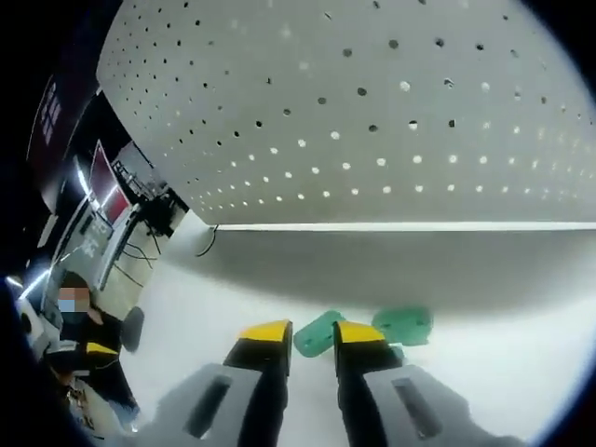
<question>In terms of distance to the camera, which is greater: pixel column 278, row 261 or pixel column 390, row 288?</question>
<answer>pixel column 278, row 261</answer>
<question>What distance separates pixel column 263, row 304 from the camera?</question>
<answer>182 mm</answer>
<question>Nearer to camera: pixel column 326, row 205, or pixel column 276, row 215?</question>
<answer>pixel column 326, row 205</answer>
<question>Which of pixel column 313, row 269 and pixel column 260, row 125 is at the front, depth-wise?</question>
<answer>pixel column 260, row 125</answer>
